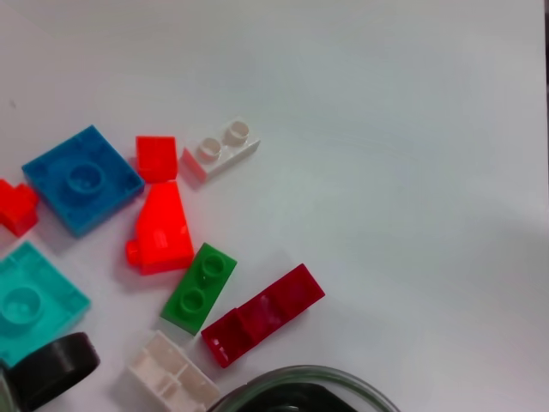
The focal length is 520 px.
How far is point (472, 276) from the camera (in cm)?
24.0
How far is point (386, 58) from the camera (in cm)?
28.0
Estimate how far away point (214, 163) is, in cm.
21.8
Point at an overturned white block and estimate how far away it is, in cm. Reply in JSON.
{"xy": [171, 372], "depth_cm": 18.1}
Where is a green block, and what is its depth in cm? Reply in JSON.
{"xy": [200, 287], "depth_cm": 19.5}
